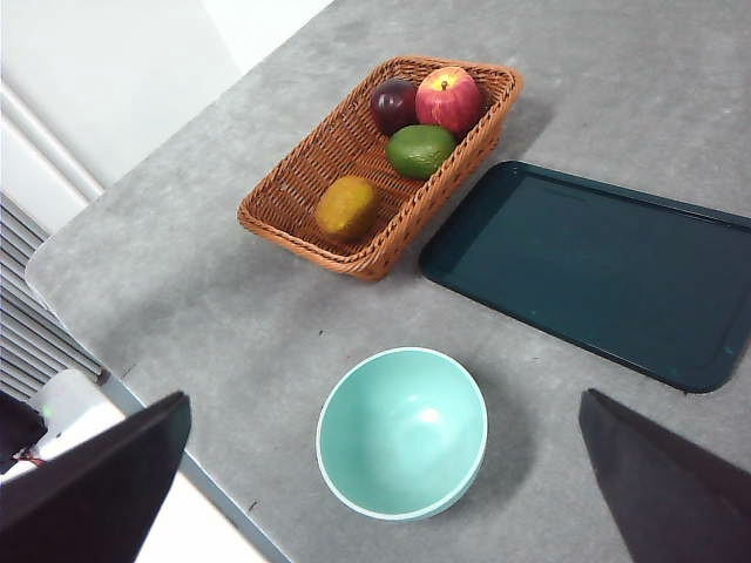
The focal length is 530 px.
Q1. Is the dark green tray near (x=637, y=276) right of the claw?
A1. yes

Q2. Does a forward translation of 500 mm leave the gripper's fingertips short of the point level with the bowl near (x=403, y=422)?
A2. no

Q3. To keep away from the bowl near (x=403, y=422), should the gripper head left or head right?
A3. left

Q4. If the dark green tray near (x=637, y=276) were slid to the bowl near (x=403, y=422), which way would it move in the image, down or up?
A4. down

